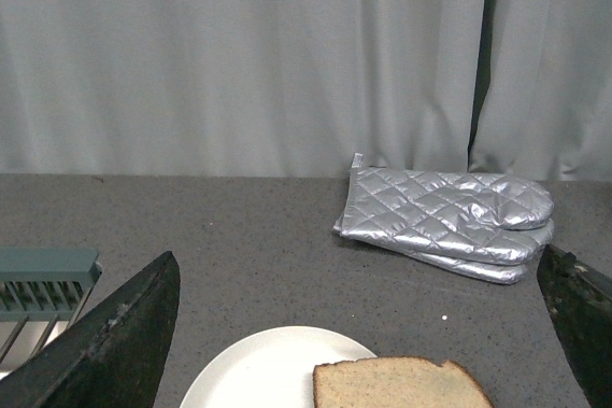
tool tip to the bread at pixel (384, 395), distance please 0.281 meters
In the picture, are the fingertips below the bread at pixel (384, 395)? no
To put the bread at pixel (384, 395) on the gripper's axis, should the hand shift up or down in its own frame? down
